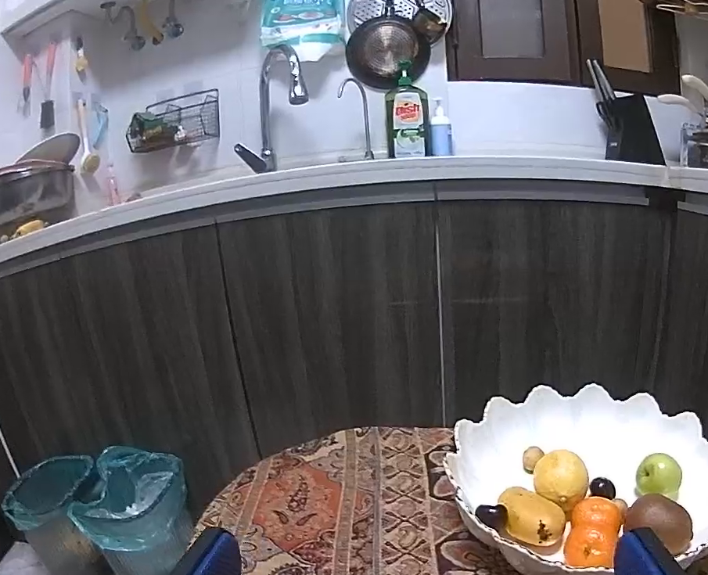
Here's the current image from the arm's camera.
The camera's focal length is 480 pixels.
What is the distance between the camera and the surface at column 507, row 493? (Unit: mm) 379 mm.
Out of the surface at column 215, row 150 and the surface at column 641, row 157, which one is the farther away? The surface at column 215, row 150.
How far from the surface at column 634, row 290 is the surface at column 293, row 114? (Unit: mm) 1011 mm.
The surface at column 293, row 114 is how far from the camera? (Unit: mm) 1335 mm.
